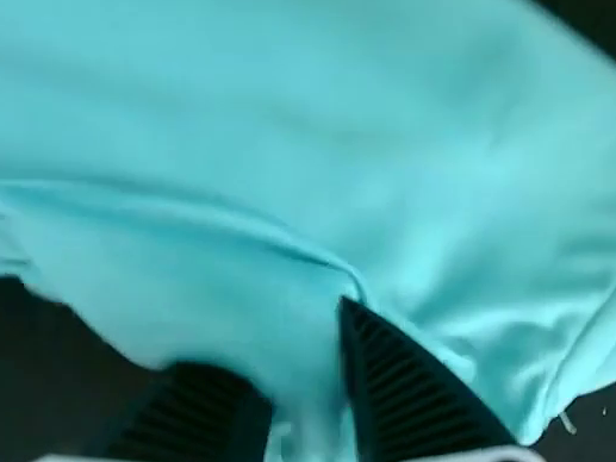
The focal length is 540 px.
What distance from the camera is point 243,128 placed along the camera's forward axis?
13.6cm

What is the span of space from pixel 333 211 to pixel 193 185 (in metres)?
0.04

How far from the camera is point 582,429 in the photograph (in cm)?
18.0

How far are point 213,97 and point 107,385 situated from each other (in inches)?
4.12

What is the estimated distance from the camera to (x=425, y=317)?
0.493 ft

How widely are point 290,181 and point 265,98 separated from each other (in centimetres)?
2.2

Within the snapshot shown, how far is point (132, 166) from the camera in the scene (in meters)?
0.14

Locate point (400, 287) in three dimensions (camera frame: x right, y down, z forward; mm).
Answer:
(26, 16, 147)

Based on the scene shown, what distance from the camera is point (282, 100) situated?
135mm

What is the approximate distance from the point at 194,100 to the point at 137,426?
3.13 inches

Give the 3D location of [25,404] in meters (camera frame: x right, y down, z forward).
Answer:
(-0.094, 0.058, 0.186)

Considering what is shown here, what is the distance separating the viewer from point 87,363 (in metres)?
0.18

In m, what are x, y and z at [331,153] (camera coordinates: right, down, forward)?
(0.006, -0.020, 0.138)

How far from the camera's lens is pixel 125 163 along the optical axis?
0.14m

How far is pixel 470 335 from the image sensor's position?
153 mm

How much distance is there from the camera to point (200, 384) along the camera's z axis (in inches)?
3.82

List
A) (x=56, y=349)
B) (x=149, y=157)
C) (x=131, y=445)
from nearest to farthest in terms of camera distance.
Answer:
(x=131, y=445) → (x=149, y=157) → (x=56, y=349)

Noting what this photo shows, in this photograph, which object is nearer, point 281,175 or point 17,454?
point 281,175

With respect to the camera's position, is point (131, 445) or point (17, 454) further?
point (17, 454)

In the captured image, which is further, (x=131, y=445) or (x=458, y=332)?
(x=458, y=332)

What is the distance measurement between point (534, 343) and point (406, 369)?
0.239 feet

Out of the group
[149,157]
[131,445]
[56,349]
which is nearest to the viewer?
[131,445]
